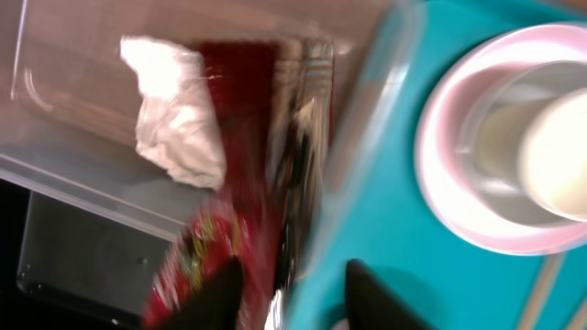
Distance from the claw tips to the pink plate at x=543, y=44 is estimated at 0.268 m.
